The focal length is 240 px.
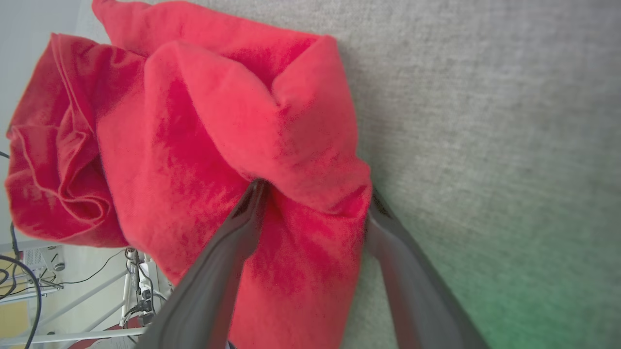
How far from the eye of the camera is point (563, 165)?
0.05 metres
